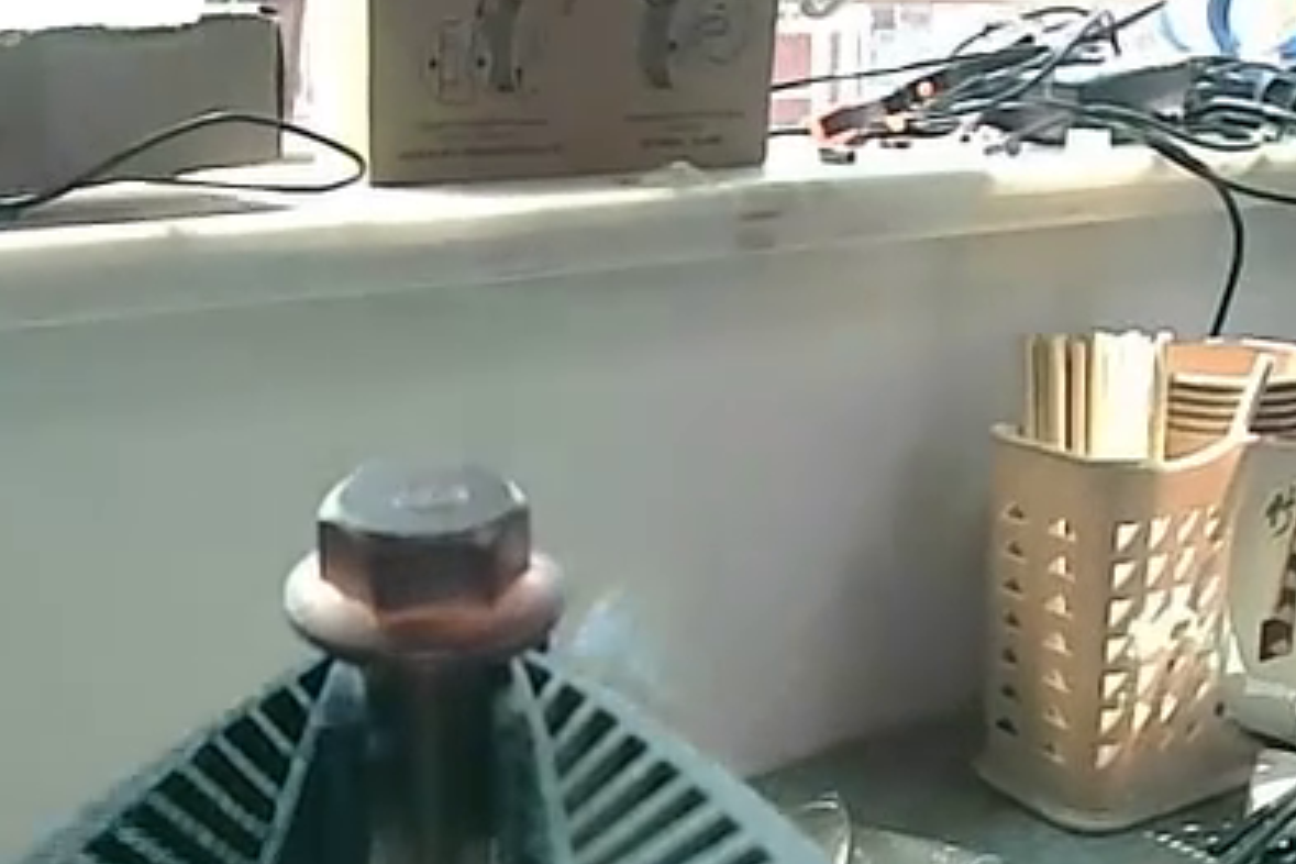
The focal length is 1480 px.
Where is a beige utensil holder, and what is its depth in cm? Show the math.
Location: (1109, 552)
Endpoints: (1112, 830), (1123, 464)
Size in the image = sqrt((1123 - 1112)^2 + (830 - 464)^2) = 366 px
Actual size ≈ 15.5 cm
Distance from the camera = focal length * actual size / size in the image = 1480 * 15.5 / 366 = 62.7 cm
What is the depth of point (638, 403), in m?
0.595
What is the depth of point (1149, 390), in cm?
62.4
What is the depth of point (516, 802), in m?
0.105
